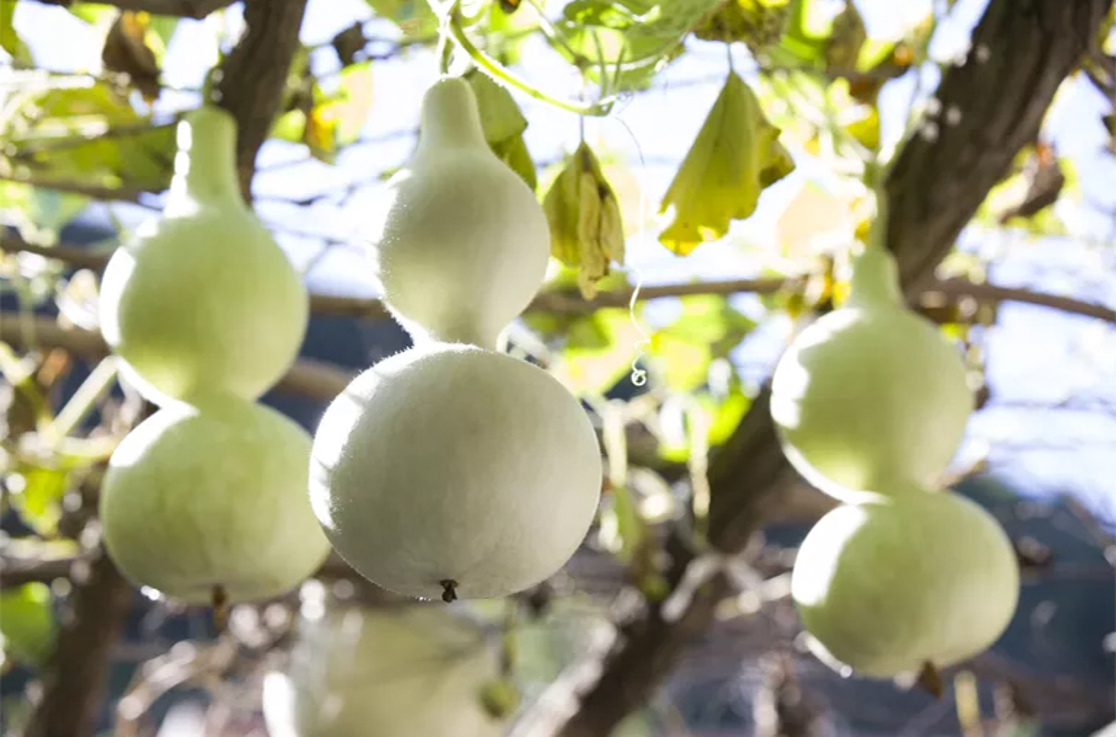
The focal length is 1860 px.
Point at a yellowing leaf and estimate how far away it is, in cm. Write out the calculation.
Position in the image: (724, 170)
Endpoints: (679, 253), (759, 102)
Size in the image = √((759 - 679)² + (253 - 102)²) = 171 px
Actual size ≈ 8.8 cm
Distance from the camera = focal length · actual size / size in the image = 1860 · 8.8 / 171 = 95.7 cm
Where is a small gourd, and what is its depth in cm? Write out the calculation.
Position in the image: (202, 284)
Endpoints: (199, 397), (205, 106)
Size in the image = √((205 - 199)² + (397 - 106)²) = 291 px
Actual size ≈ 14.9 cm
Distance from the camera = focal length · actual size / size in the image = 1860 · 14.9 / 291 = 95.2 cm
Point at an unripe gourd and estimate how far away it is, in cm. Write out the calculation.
Position in the image: (449, 397)
Endpoints: (454, 598), (458, 79)
Size in the image = √((458 - 454)² + (598 - 79)²) = 519 px
Actual size ≈ 20.5 cm
Distance from the camera = focal length · actual size / size in the image = 1860 · 20.5 / 519 = 73.5 cm
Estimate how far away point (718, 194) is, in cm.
96.0
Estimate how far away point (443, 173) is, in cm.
80.8
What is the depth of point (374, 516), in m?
0.726
